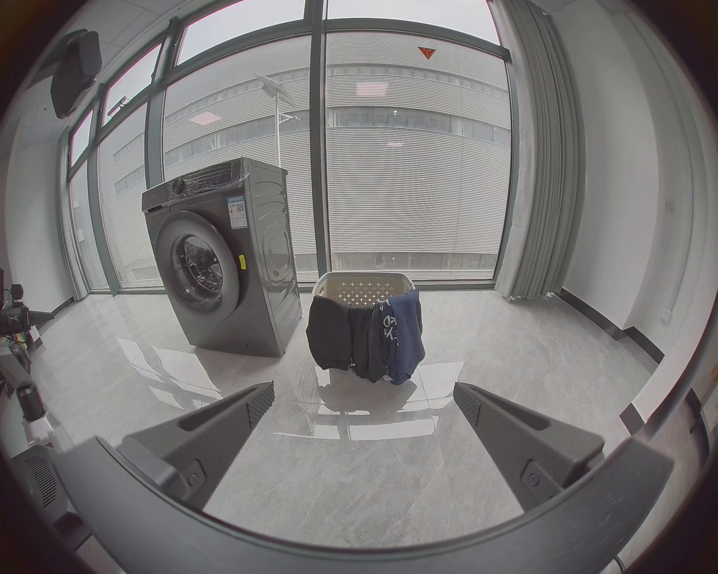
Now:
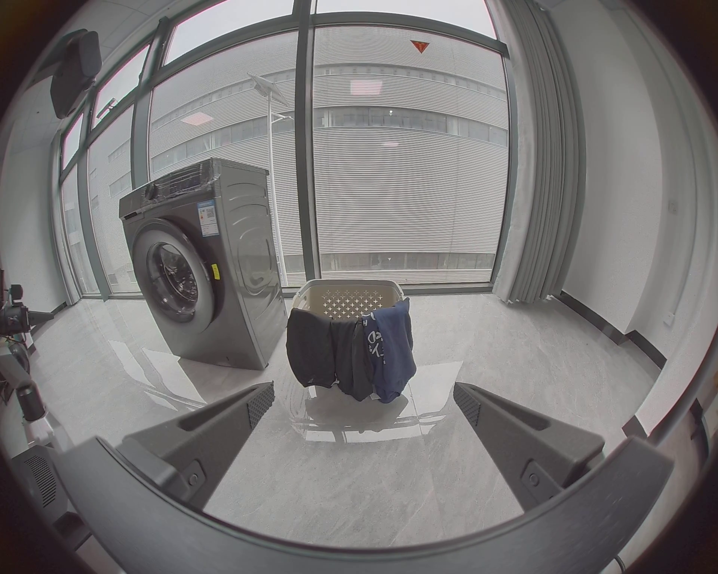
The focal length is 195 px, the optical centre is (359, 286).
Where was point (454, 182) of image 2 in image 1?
[459, 183]
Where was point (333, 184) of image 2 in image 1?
[339, 184]
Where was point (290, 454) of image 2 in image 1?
[309, 433]
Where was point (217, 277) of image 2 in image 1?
[243, 267]
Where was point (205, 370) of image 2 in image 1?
[222, 359]
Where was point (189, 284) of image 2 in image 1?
[211, 276]
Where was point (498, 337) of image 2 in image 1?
[500, 329]
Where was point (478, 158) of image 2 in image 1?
[481, 161]
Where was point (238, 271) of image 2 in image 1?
[263, 263]
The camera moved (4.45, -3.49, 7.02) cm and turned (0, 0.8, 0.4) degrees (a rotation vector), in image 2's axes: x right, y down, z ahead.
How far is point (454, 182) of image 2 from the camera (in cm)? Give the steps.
In image 1: (459, 183)
Lens distortion: too large to triangulate
Depth ≈ 115.8 cm
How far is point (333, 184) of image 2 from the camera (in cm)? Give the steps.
In image 1: (339, 184)
Lens distortion: too large to triangulate
Depth ≈ 115.3 cm
